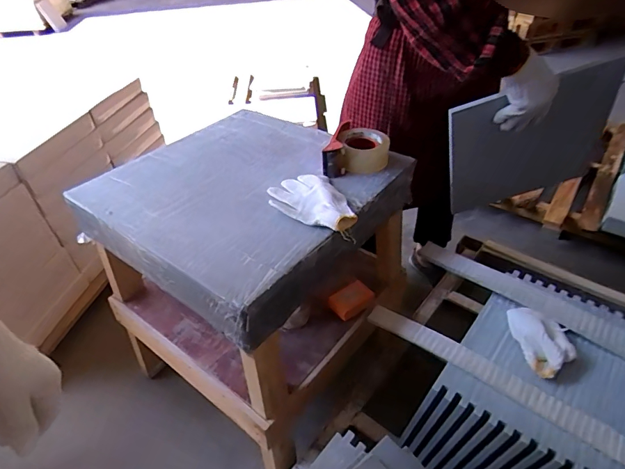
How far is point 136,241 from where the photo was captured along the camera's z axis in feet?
2.29

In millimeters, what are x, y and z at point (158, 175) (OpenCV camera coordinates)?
(-321, -124, 867)

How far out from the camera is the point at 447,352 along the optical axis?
0.67 metres

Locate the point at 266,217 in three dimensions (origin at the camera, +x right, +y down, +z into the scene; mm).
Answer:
(-79, -29, 715)

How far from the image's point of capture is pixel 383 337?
42.56 inches

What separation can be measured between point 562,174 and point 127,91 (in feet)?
4.73

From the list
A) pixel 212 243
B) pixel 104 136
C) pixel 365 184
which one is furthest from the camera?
pixel 104 136

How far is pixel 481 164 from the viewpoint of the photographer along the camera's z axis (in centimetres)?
90.4

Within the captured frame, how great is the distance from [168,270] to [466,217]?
145.0 centimetres

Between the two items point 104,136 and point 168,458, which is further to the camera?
point 104,136

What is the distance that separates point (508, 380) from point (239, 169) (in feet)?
2.06

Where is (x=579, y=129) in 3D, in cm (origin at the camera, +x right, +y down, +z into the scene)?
(50.9, -20.0, 79.4)

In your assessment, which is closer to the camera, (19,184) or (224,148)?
(224,148)

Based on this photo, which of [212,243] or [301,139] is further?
[301,139]

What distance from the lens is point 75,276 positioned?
1.32 meters

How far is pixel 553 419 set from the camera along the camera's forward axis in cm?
58.3

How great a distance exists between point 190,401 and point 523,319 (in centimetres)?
85.4

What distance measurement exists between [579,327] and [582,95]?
0.40m

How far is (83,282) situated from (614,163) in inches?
89.72

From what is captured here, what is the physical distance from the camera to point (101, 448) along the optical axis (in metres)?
1.00

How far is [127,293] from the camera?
97.9 centimetres

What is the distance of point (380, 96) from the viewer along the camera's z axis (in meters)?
1.01

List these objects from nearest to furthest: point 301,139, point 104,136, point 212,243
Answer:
1. point 212,243
2. point 301,139
3. point 104,136
